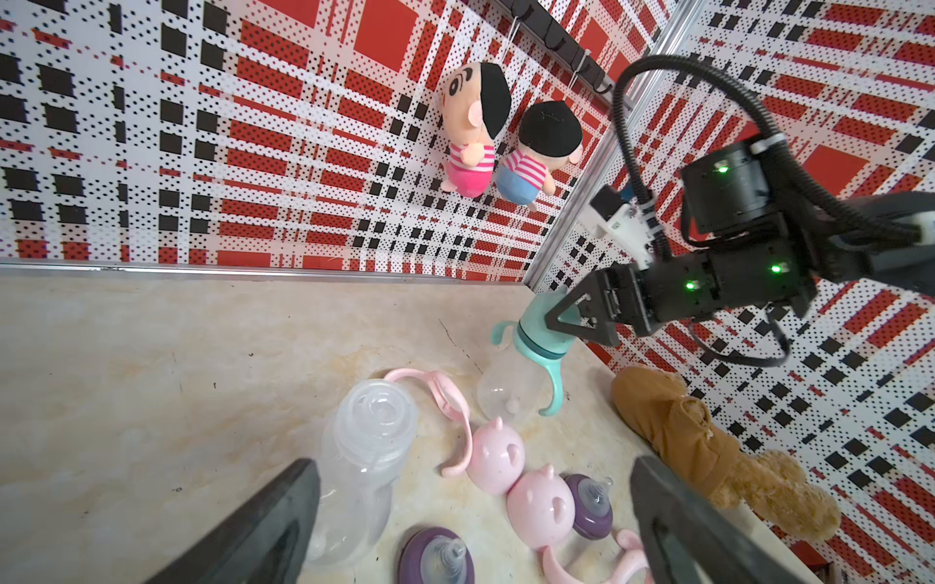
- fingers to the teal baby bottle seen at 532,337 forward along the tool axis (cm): 26.2
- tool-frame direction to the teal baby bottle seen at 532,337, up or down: down
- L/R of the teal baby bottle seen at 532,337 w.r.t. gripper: right
